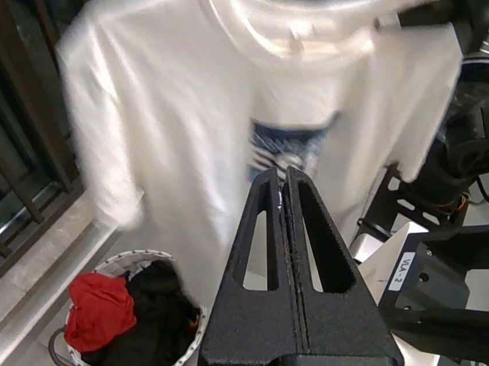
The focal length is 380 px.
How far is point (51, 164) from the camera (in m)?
1.106
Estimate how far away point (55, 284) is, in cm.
121.1
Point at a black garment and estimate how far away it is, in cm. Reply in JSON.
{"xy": [155, 323], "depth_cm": 100.4}
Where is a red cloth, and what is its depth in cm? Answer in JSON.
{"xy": [99, 312], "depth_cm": 95.5}
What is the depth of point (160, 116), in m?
0.480
